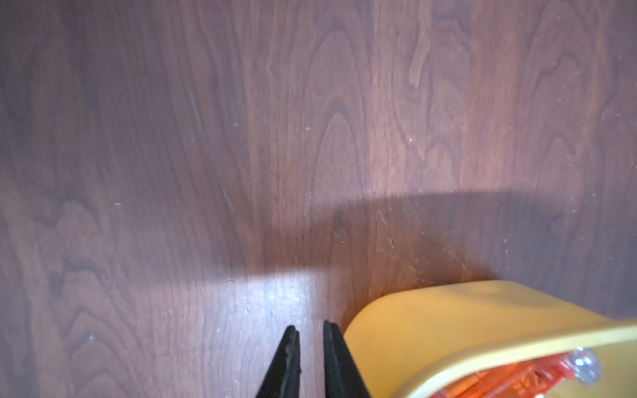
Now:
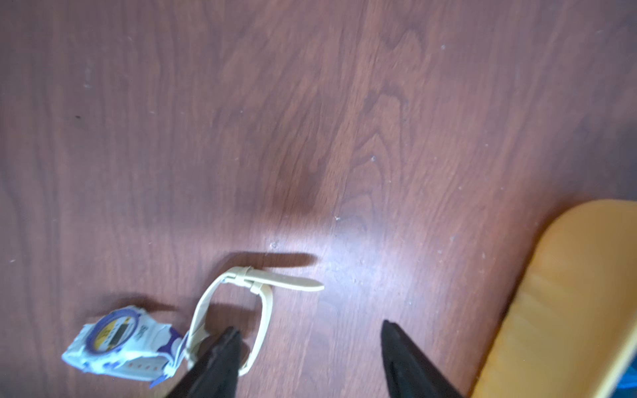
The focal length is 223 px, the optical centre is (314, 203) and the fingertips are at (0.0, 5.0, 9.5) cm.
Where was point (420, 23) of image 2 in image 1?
[77, 190]
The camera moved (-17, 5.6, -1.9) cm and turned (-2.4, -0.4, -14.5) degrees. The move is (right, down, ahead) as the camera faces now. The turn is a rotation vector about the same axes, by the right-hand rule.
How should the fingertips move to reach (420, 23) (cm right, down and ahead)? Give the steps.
In image 1: (77, 190)
Lens distortion: small
Without the rotation = (77, 190) rotated by (2.4, 0.4, 14.5) degrees = (90, 122)
Shift in x = 90 - 420 = -330 px
Pixels from centre = 90 - 314 = -224 px
Depth = (focal length * move right - pixels from centre * move ahead) / shift = (223 * (-17) - (-224) * (-1.9)) / (-330) = (-3791 - 425.6) / (-330) = -4216.6 / (-330) = 12.8 cm
Right of the camera ≈ 6.1 cm
Down from the camera ≈ -9.7 cm
Offset = (right, down, depth) - fingertips = (6.1, -9.7, 12.8) - (0.0, 5.0, 9.5) = (6.1, -14.7, 3.3) cm
Between the fingers? no
